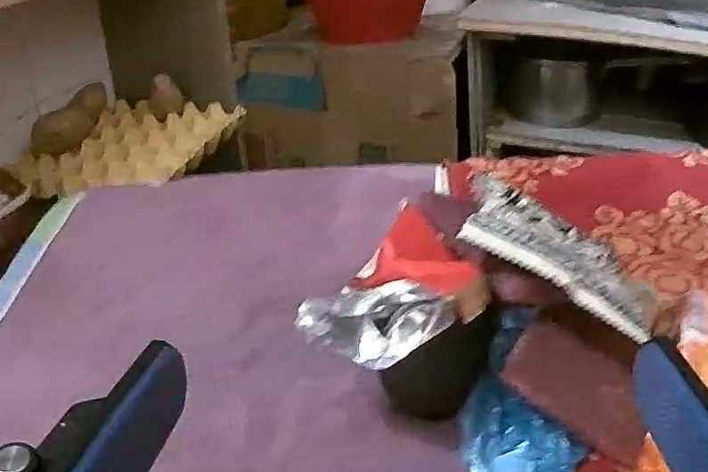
Q: To reach the blue wrapper at (517, 451), which way would the silvery wrapper at (373, 326) need to slide across the image, right or left?
A: right
Q: With respect to the picture, does the silvery wrapper at (373, 326) head down or up to reach the blue wrapper at (517, 451)?
A: down
Q: Is the 1.3 cm opening of the gripper too small for the silvery wrapper at (373, 326)?
A: Yes
